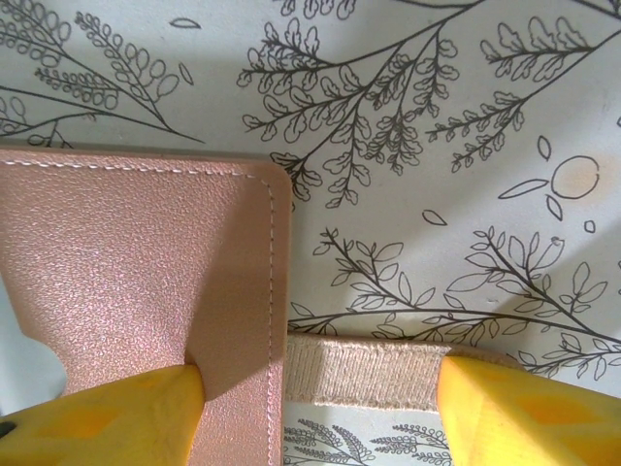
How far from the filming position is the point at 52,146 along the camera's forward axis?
7.3cm

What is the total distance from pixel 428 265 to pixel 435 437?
5.4 centimetres

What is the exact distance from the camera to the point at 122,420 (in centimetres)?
6.4

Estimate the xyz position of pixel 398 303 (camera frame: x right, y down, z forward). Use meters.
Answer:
(0.019, 0.016, 0.086)

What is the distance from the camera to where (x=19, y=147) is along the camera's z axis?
72 mm

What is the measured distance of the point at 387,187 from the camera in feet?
0.247

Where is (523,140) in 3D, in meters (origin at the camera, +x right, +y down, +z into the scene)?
(0.040, -0.017, 0.071)

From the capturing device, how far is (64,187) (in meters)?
0.073

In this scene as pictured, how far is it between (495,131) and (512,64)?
1.2 cm

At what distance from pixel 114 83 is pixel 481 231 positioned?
7.7 cm

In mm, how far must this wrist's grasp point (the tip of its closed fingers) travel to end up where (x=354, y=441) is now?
27

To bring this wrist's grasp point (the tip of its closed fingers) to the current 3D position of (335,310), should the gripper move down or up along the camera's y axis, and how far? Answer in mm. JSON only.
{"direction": "up", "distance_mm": 18}

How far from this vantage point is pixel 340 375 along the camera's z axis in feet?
0.311

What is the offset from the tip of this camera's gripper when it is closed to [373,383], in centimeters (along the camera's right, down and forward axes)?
(1.4, 0.3, 0.2)

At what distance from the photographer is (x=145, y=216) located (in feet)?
0.247

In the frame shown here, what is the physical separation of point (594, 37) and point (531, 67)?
0.011 meters

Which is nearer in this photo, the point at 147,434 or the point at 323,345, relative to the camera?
the point at 147,434

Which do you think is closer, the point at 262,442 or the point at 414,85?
the point at 414,85

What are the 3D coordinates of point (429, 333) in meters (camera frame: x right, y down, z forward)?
(0.027, 0.024, 0.089)

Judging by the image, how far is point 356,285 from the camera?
84mm

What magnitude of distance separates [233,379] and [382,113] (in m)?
0.069

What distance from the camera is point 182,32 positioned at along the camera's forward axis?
6.5 cm

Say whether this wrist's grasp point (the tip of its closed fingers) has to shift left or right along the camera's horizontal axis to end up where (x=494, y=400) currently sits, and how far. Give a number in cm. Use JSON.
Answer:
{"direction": "right", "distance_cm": 3.2}

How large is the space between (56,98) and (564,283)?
110 millimetres
